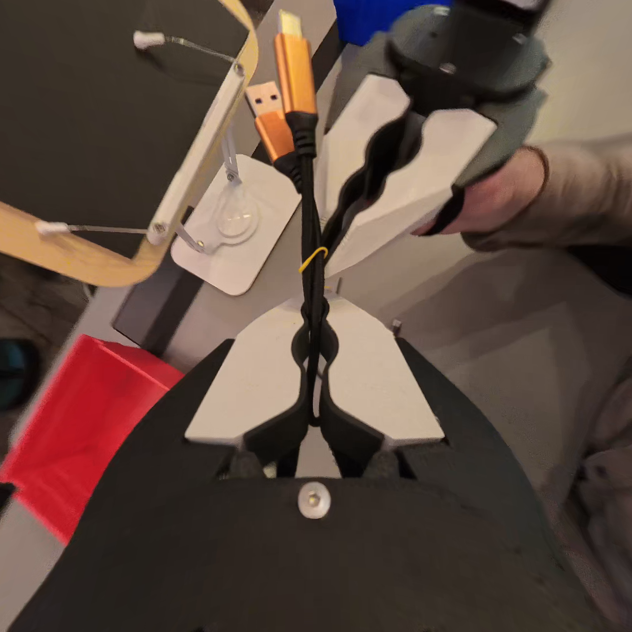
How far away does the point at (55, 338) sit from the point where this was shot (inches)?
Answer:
53.8 in
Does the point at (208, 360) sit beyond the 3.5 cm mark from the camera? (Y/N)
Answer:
Y
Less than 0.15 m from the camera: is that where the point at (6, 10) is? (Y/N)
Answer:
N
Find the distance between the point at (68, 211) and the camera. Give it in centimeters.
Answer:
24.0 cm
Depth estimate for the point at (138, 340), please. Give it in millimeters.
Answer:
453 mm
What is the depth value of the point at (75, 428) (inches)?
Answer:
15.6 in
